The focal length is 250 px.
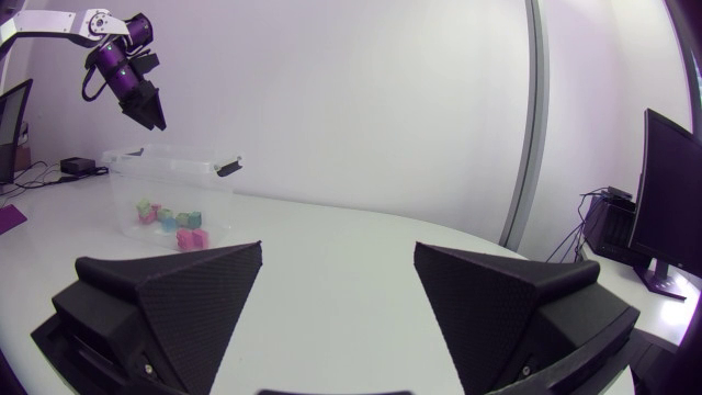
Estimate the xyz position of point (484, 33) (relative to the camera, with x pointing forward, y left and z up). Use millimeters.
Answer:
(675, -521, 552)

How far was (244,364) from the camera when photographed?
205 millimetres

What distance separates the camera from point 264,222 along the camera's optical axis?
60.7cm

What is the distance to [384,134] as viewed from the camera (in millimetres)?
770

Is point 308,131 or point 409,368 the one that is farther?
point 308,131

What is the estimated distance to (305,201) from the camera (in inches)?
32.34

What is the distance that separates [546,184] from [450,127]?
2.159ft

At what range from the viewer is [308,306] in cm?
33.0

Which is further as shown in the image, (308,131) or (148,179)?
(308,131)

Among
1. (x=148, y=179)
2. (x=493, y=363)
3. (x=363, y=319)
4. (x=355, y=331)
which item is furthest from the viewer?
(x=148, y=179)

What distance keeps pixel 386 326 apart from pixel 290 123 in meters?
0.639

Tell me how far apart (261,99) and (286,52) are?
0.173 metres

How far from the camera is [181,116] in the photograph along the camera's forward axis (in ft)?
2.428

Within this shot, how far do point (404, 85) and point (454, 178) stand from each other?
0.361 m

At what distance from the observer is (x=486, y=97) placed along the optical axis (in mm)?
736

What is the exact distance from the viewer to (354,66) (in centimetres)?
71.5

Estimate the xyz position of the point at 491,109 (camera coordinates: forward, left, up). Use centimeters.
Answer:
(74.7, -53.9, 27.1)

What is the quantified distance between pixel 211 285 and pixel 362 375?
246 millimetres

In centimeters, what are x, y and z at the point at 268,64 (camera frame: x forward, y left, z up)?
(70.8, 23.3, 38.6)

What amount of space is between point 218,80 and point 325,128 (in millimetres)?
404

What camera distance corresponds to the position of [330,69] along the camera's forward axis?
71.7cm

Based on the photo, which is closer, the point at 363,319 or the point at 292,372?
the point at 292,372

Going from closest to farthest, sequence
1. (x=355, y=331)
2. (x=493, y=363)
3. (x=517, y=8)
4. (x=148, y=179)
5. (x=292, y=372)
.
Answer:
(x=493, y=363)
(x=292, y=372)
(x=355, y=331)
(x=148, y=179)
(x=517, y=8)
